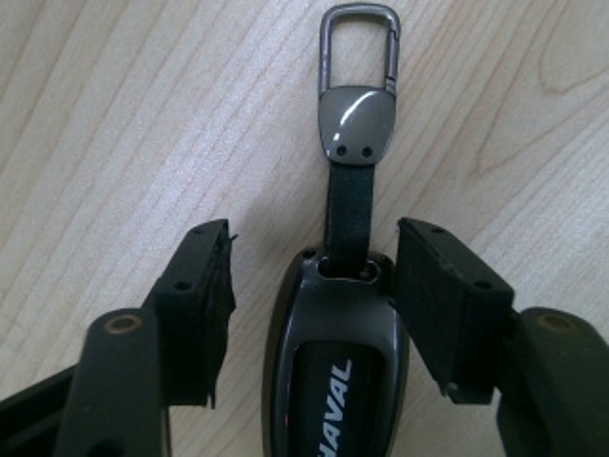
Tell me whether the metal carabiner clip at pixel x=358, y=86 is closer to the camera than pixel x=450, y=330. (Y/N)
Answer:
N.
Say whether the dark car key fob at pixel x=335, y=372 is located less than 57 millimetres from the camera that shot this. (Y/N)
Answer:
N.
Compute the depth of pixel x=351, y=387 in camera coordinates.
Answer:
118 millimetres.
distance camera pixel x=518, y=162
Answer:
123 millimetres.
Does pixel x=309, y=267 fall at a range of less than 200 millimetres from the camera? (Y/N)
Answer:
Y.
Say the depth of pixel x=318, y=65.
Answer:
115 millimetres.
